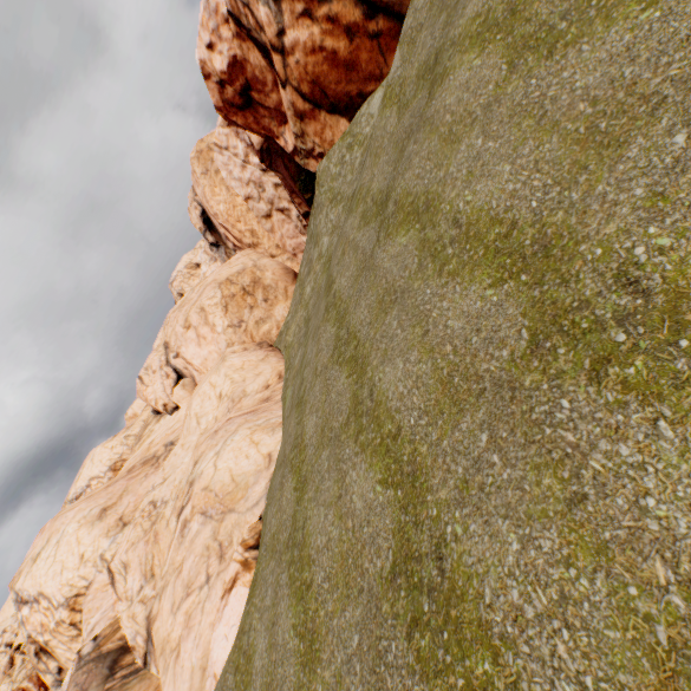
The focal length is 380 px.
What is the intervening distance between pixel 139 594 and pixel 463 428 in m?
16.5

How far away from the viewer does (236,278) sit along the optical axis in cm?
3234

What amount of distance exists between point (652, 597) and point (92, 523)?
33.4 meters

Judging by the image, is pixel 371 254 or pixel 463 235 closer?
pixel 463 235

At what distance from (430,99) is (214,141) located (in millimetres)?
65111

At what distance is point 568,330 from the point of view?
3317 millimetres

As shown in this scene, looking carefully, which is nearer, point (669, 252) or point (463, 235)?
point (669, 252)

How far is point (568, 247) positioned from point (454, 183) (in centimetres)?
295

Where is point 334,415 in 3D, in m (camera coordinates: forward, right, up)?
(8.00, -0.21, -1.46)

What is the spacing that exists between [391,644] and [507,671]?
163cm

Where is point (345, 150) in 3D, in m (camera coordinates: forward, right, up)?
(22.05, 0.02, 11.52)

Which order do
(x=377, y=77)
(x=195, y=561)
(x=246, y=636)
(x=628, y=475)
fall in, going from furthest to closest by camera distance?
1. (x=377, y=77)
2. (x=195, y=561)
3. (x=246, y=636)
4. (x=628, y=475)

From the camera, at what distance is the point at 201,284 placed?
39.8 meters

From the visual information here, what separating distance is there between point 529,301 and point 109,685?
62.7 feet

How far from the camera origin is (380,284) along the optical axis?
777cm

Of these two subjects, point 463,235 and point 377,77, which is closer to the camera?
point 463,235

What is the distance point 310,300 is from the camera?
2203 centimetres

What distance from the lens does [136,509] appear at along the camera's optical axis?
26737mm

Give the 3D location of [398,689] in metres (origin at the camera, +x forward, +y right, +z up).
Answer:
(3.66, 0.51, -3.27)

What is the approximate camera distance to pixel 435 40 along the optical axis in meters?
8.90

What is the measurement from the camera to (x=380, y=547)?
4921 mm

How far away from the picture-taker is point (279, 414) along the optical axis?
692 inches

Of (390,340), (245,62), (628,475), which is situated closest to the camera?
(628,475)
